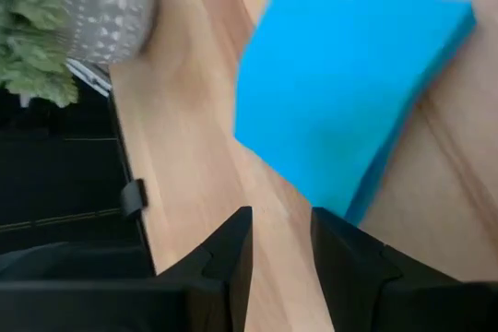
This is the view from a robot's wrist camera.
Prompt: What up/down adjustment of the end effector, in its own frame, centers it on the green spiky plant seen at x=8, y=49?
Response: Go 0.060 m up.

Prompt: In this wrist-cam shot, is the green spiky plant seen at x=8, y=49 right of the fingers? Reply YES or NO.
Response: NO

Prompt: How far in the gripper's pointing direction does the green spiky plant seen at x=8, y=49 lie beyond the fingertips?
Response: Looks like 0.087 m.

